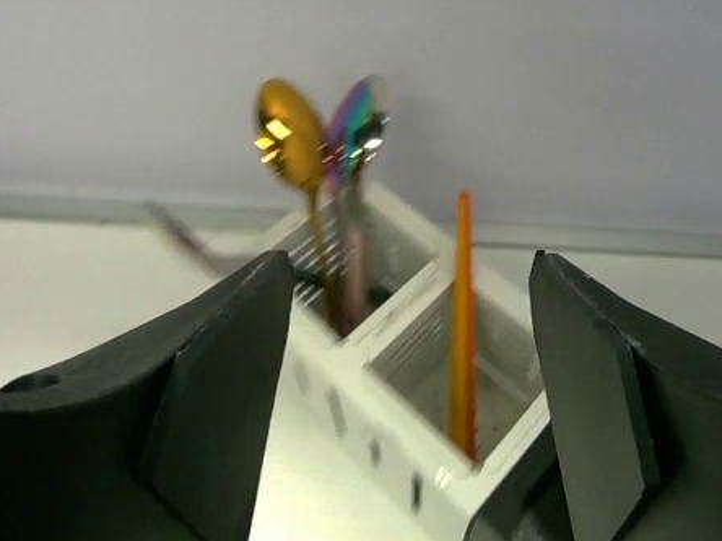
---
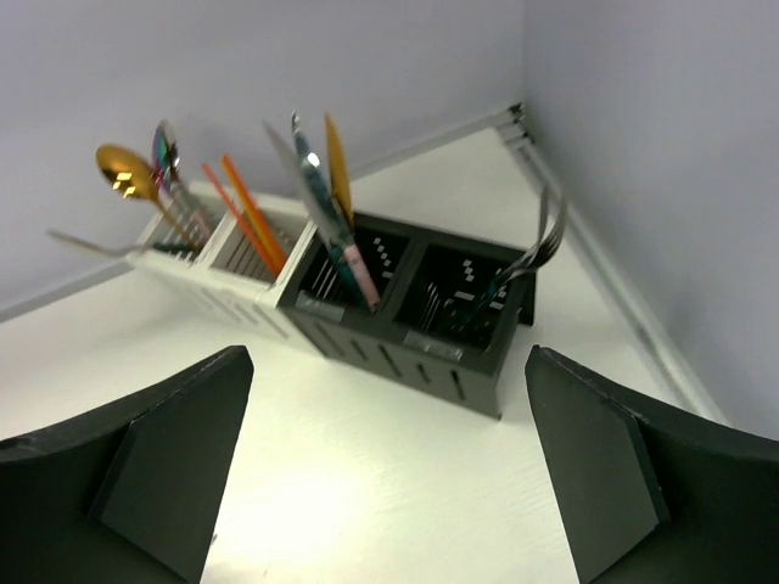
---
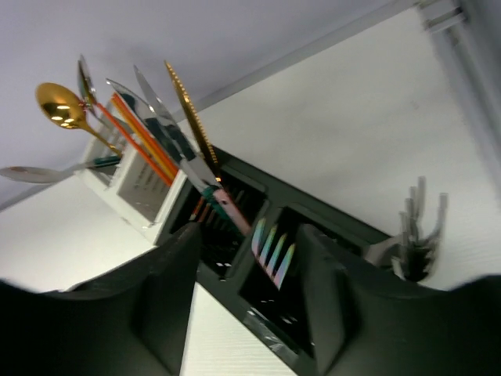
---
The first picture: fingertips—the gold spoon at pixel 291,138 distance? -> 233 mm
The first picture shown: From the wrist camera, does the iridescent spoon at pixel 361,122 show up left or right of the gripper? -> Left
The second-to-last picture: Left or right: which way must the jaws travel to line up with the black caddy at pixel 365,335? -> Left
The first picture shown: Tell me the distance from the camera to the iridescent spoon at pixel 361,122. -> 379 mm
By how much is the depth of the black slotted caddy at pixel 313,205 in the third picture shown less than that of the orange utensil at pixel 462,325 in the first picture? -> 131 mm
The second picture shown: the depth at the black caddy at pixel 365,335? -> 372 mm
